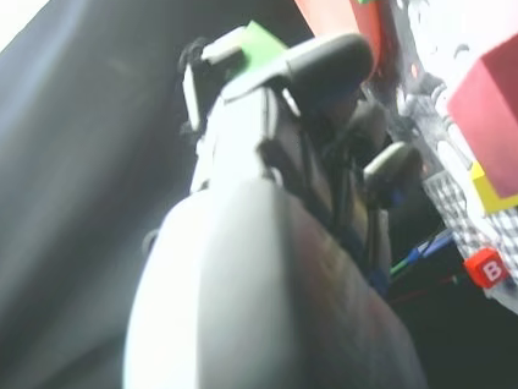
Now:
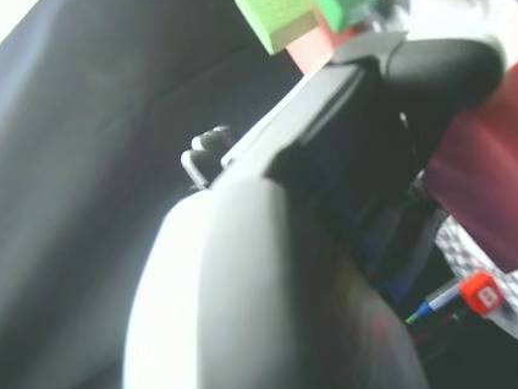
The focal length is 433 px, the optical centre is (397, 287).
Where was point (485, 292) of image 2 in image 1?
[490, 267]
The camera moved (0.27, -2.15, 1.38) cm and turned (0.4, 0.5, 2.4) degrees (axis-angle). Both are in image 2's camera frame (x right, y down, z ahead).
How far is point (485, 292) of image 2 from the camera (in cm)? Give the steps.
Same point in image 1: (490, 267)
Lens distortion: small
Corrected for the turn = (490, 267) rotated by (-0.4, -0.5, -2.4) degrees = (485, 266)
Parallax in y = 266 - 292 = -26 px
Pixels from centre = 266 - 287 = -21 px
Depth = (focal length × move down - pixels from centre × move ahead) / parallax = (433 × (-2.15) - (-21) × 1.38) / (-26) = (-930.95 - (-28.98)) / (-26) = -901.97 / (-26) = 34.7 cm
